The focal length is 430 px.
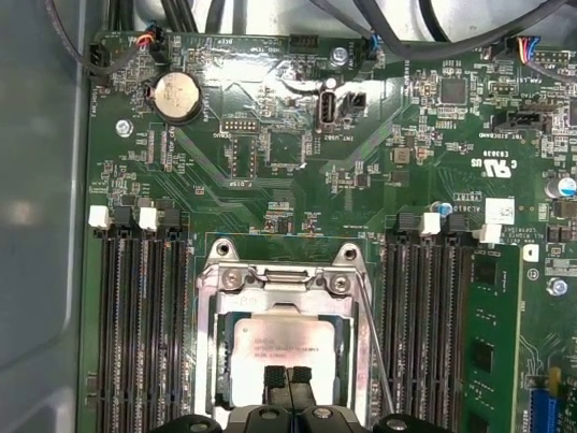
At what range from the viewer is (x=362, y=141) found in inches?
7.53

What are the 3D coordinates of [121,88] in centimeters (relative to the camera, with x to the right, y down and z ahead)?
(-7.5, -5.7, 18.7)

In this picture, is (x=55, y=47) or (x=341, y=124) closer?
(x=55, y=47)

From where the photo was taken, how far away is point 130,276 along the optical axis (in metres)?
0.182

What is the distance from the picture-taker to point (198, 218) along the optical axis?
0.187 metres

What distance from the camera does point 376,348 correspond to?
18.8 centimetres

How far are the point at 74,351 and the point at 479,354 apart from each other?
6.71 inches

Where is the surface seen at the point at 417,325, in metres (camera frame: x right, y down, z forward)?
(0.056, 0.047, 0.188)

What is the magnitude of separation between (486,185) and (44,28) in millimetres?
190

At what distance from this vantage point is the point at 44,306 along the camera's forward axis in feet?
0.519

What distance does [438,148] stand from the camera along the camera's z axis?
0.193 metres

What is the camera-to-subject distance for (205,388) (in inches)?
7.23

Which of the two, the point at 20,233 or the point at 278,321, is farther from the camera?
the point at 278,321

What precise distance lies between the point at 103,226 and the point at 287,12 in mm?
131

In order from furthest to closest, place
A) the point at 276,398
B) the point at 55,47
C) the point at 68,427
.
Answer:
1. the point at 68,427
2. the point at 55,47
3. the point at 276,398

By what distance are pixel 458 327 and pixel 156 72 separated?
0.568ft

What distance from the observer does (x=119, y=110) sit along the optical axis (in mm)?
186

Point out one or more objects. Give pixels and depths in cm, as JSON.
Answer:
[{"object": "cover", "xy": [278, 285], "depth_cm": 18.2}, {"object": "green board", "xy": [278, 172], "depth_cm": 18.9}, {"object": "cpu", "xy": [284, 338], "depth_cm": 18.0}]
